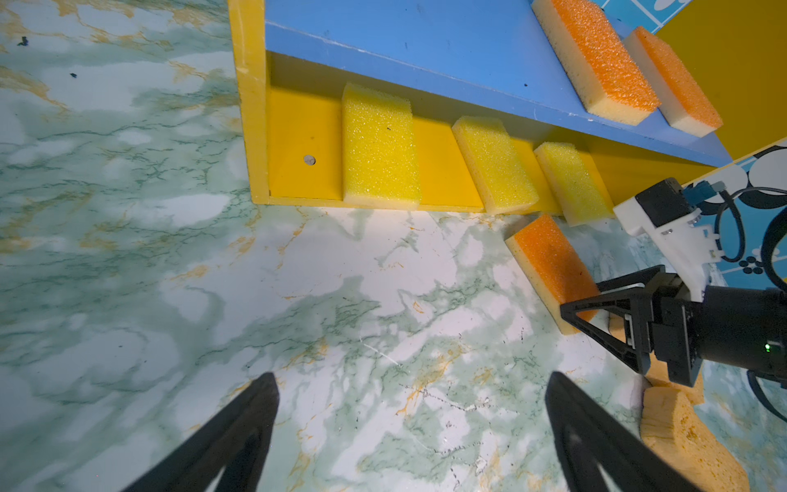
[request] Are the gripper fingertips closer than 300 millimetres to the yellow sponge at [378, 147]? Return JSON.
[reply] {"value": true}
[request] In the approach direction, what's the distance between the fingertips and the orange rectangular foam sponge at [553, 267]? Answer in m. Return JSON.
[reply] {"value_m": 0.198}
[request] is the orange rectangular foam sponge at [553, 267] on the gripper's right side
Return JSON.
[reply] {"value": true}
